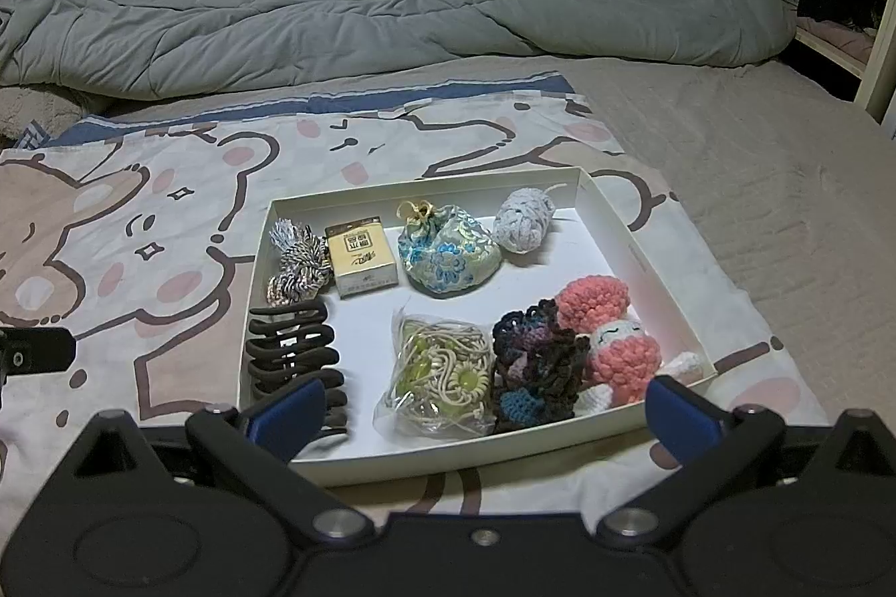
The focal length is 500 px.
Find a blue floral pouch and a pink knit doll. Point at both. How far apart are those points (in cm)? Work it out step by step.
Blue floral pouch: at (446, 253), depth: about 41.8 cm
Pink knit doll: at (592, 304), depth: about 37.0 cm
Gap across the image: about 12.0 cm
Depth gap = 41.8 - 37.0 = 4.8 cm
Distance = sqrt(gap across the image^2 + depth gap^2) = sqrt(12.0^2 + 4.8^2) = 12.9 cm
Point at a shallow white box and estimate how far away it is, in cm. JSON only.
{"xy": [588, 241], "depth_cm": 49.1}
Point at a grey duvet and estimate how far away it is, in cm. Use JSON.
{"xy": [164, 14], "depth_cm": 71.1}
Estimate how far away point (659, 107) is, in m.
0.766
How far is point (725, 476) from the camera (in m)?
0.063
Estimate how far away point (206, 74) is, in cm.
72.1
